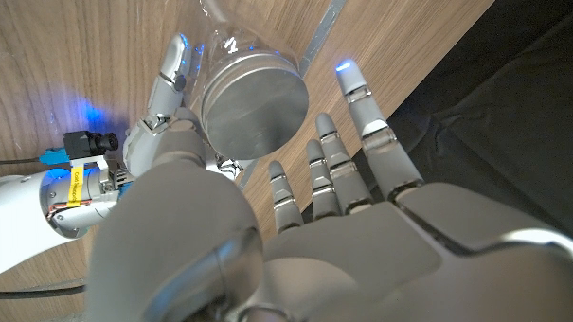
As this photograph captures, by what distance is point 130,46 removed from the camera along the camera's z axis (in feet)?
0.652

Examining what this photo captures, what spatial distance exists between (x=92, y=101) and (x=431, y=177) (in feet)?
1.557

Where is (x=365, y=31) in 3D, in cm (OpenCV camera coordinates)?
(10.1, -15.2, 28.0)

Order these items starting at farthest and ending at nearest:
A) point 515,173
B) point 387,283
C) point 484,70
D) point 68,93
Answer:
1. point 484,70
2. point 515,173
3. point 68,93
4. point 387,283

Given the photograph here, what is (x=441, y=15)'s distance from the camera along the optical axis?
0.305 m

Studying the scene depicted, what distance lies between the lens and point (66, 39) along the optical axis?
17.9cm

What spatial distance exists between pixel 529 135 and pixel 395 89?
176 millimetres

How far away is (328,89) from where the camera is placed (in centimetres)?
31.9

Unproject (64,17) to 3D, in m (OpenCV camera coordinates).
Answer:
(-0.178, -0.105, 0.170)

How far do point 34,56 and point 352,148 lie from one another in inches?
17.47

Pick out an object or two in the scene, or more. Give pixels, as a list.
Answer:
- metal lid (254, 103)

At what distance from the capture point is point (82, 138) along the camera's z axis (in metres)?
0.204

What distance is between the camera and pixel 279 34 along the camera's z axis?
244 millimetres

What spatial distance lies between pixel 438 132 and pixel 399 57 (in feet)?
0.436

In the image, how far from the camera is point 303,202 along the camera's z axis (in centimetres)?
51.8

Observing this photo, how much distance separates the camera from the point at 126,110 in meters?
0.234

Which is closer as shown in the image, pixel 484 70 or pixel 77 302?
pixel 484 70

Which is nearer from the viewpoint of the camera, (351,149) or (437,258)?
(437,258)
